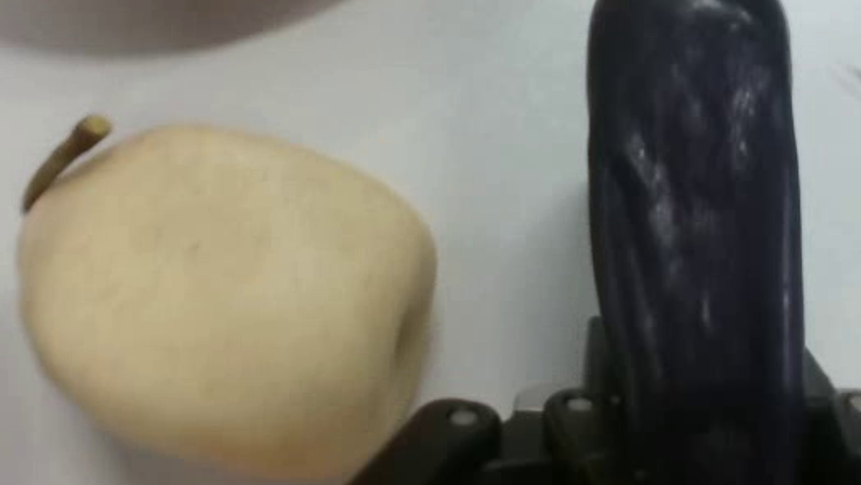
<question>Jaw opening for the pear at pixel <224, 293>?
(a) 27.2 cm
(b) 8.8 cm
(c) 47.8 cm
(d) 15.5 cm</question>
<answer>b</answer>
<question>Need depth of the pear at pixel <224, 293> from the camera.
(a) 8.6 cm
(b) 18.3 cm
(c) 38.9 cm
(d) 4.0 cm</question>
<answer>b</answer>
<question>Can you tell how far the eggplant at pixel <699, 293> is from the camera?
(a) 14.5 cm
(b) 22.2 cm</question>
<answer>a</answer>
